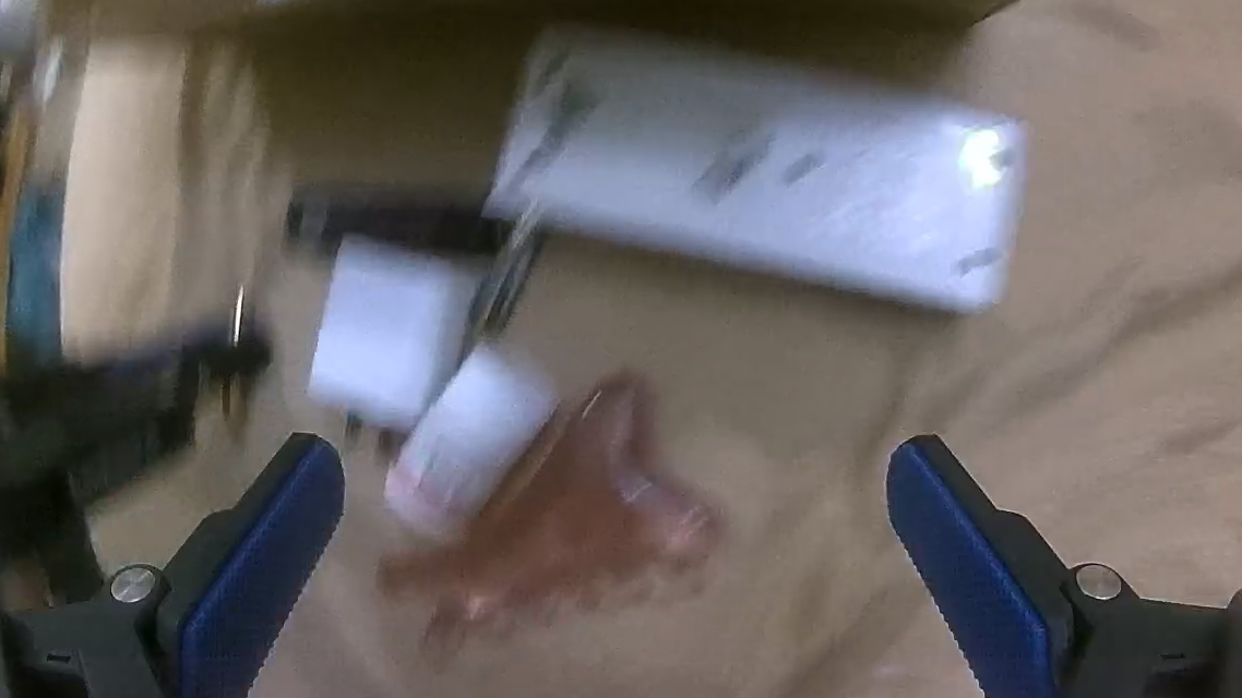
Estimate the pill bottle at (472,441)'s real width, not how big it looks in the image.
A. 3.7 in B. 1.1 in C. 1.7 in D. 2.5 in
B. 1.1 in
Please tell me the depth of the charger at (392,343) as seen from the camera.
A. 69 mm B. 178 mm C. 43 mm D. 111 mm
B. 178 mm
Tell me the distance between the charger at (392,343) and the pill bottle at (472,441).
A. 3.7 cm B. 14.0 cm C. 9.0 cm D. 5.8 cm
A. 3.7 cm
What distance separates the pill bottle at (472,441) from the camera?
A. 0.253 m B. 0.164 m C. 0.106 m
B. 0.164 m
